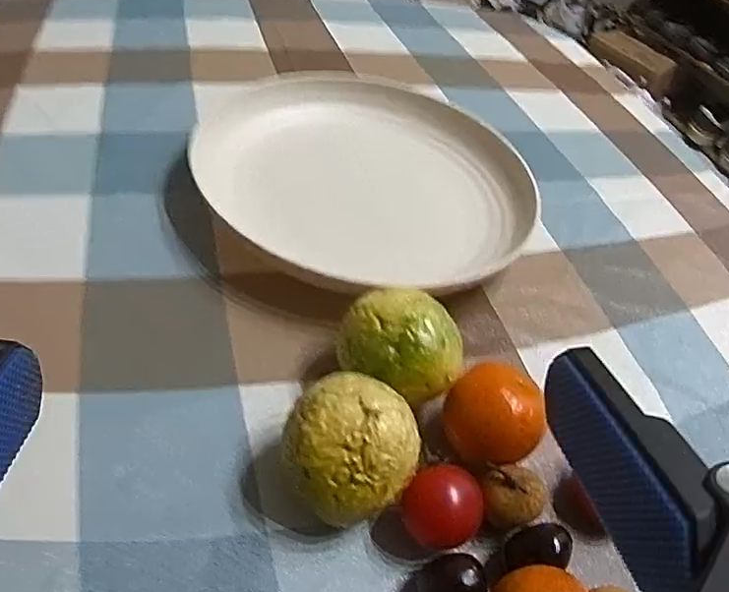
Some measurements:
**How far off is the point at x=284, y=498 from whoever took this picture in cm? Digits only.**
22.2

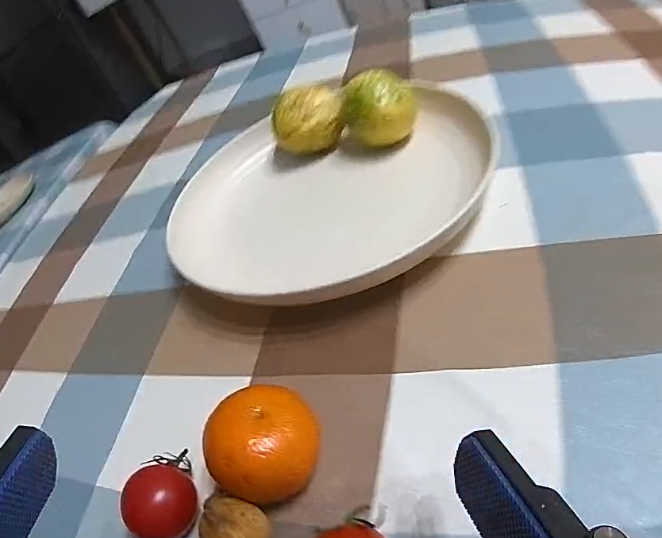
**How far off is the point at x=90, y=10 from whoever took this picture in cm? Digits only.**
179.2

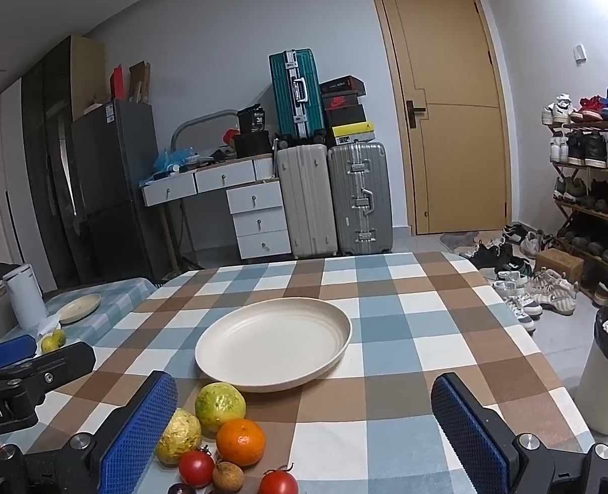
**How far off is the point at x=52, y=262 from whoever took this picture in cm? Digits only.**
251.1

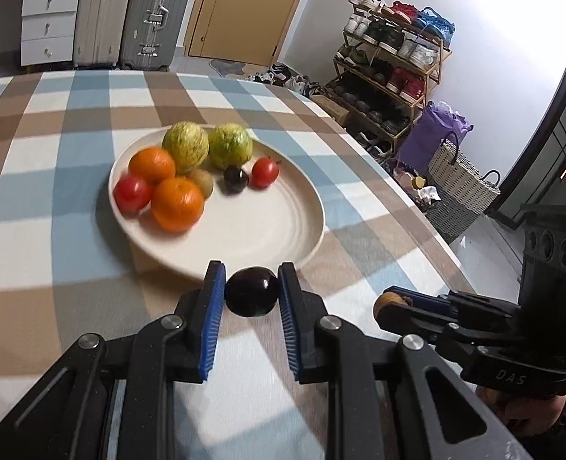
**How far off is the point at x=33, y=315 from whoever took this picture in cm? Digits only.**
12.4

